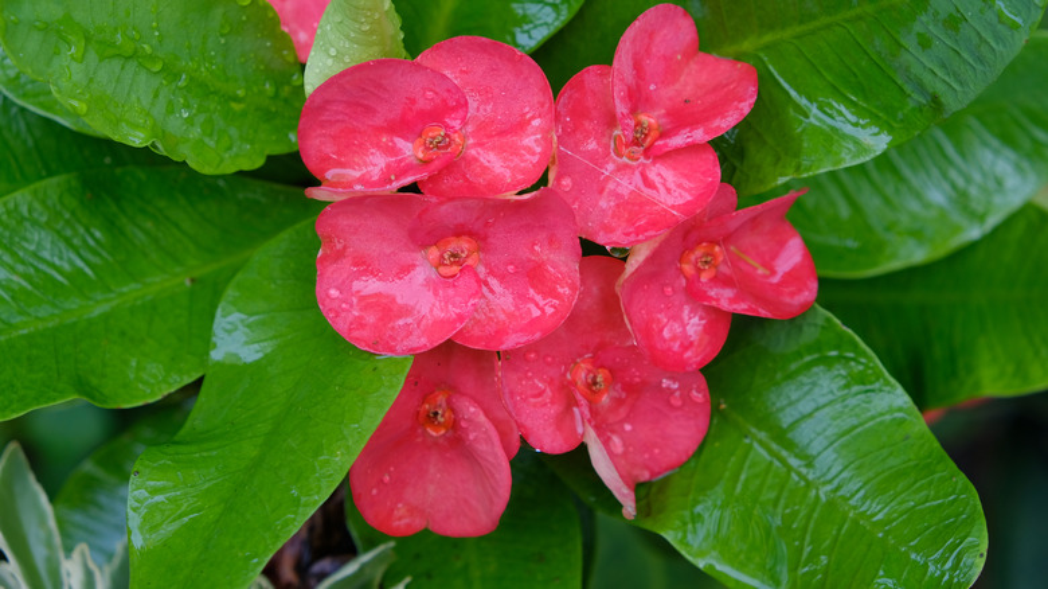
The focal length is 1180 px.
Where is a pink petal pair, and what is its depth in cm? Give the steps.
Position in the image: (446, 269)
Edge pixels: (317, 275), (575, 266)
Span in the image = sqrt((575 - 317)^2 + (275 - 266)^2) = 258 px
True span ≈ 3.9 cm
Distance = focal length * true span / span in the image = 1180 * 3.9 / 258 = 17.8 cm
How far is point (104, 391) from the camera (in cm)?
20.4
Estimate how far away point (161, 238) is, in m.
0.218
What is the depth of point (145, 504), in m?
0.182
